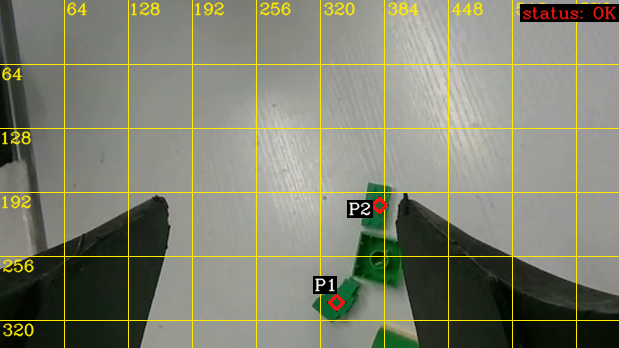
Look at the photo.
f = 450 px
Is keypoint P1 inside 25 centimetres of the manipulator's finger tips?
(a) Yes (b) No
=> a
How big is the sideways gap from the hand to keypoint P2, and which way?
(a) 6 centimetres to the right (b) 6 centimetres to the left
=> a
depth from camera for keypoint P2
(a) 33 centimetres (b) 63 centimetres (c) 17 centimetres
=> a
